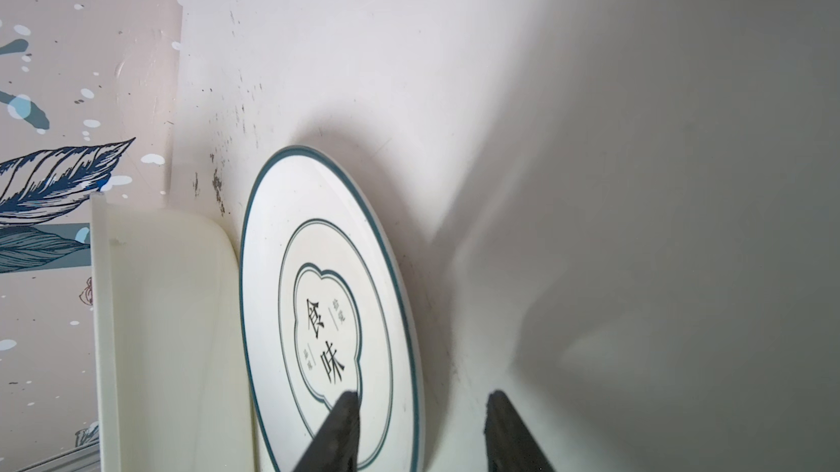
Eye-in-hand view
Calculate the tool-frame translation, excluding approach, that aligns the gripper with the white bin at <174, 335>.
16.5 centimetres to the left and 8.6 centimetres down
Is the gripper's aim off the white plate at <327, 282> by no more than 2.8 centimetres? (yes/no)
no
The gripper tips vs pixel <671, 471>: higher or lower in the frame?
higher
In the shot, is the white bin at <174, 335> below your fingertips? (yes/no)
no
